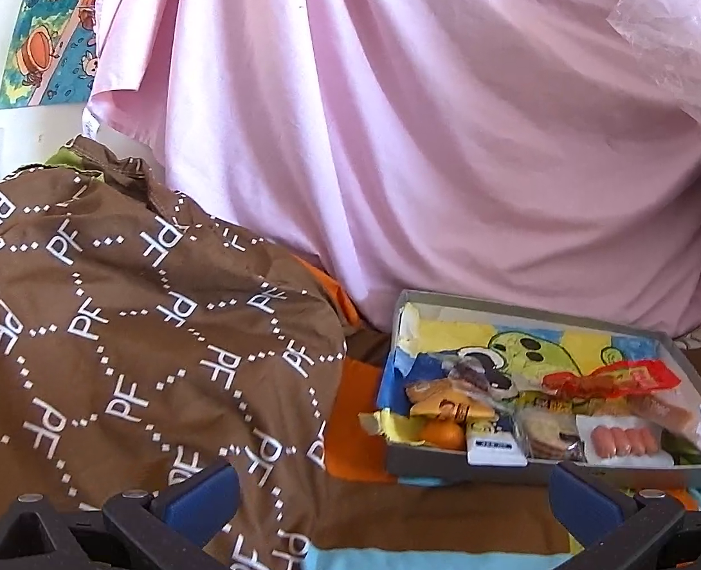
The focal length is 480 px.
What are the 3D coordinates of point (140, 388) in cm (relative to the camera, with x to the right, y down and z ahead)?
(-14.5, 6.6, 30.4)

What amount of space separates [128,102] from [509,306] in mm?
545

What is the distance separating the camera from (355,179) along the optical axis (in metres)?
0.550

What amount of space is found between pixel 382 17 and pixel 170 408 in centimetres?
48.8

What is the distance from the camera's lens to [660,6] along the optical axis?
0.428 meters

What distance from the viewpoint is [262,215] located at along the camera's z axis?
540 mm

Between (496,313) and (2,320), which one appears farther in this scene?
(496,313)

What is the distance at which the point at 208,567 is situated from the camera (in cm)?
6.5

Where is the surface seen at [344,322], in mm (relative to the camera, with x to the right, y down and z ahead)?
(-6, 39, 504)

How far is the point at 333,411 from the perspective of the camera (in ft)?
1.278

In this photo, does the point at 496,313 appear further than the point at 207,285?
Yes

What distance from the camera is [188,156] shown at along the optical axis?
0.515 metres

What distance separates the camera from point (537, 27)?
20.38 inches

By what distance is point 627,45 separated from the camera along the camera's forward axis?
0.511 metres

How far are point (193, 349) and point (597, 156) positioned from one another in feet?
1.764

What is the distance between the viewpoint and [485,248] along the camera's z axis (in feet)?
1.816

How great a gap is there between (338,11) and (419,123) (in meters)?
0.176

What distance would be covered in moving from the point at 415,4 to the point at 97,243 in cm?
45.2

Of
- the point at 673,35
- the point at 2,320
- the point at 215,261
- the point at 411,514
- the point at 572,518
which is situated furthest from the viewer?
the point at 673,35

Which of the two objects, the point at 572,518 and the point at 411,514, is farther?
the point at 411,514

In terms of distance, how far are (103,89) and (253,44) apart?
188 millimetres

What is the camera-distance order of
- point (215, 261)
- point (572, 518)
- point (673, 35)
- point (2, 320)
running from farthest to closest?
point (673, 35) → point (215, 261) → point (2, 320) → point (572, 518)

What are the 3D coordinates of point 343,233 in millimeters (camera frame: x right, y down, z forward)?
(-8, -57, 531)
